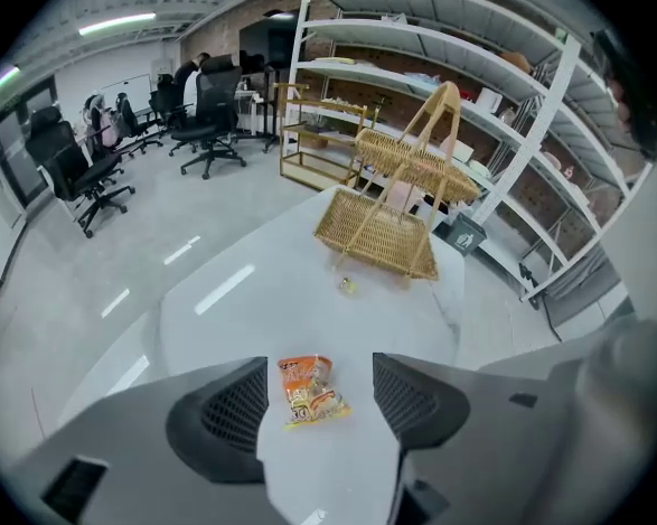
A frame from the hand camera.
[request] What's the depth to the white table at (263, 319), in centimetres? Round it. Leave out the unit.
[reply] 24
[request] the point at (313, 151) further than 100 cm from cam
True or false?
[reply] true
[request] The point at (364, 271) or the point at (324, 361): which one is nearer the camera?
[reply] point at (324, 361)
